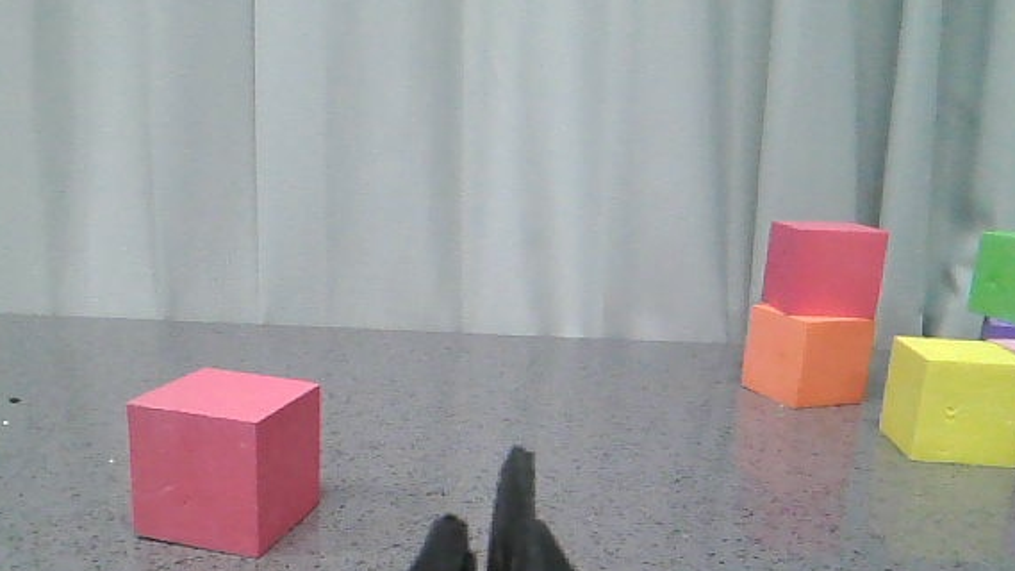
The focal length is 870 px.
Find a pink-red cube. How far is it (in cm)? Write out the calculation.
Location: (222, 439)
Edges: (131, 462), (320, 462)
Size in the image = 320 - 131 = 189 px
Real size ~ 8.2 cm
Distance from the camera = focal length * real size / size in the image = 870 * 8.2 / 189 = 37.7 cm
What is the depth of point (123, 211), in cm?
77.4
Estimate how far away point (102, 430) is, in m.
0.510
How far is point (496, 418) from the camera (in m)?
0.561
